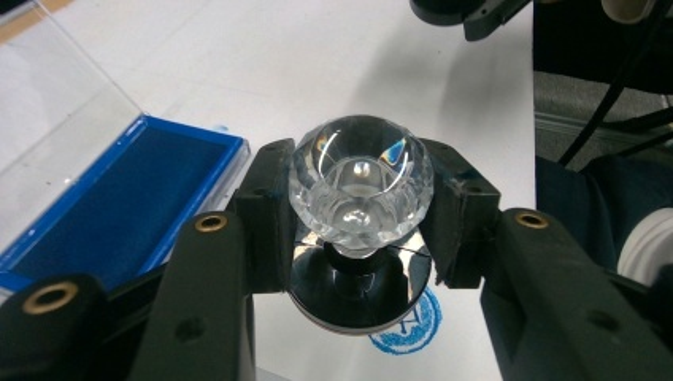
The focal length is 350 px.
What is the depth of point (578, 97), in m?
1.313
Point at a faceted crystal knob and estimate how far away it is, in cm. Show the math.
Pixel: (361, 167)
Opposite edges: (300, 218), (422, 144)
Size in pixels = sqrt((422 - 300)**2 + (218 - 144)**2) = 143 px
True size ~ 3.6 cm
Depth = focal length * true size / size in pixels = 350 * 3.6 / 143 = 8.8 cm
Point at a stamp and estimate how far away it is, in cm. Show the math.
Pixel: (407, 337)
Opposite edges: (384, 352), (439, 306)
Size in pixels = sqrt((439 - 384)**2 + (352 - 306)**2) = 72 px
True size ~ 3.8 cm
Depth = focal length * true size / size in pixels = 350 * 3.8 / 72 = 18.5 cm
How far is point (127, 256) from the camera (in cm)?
18.5
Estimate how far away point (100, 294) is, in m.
0.059
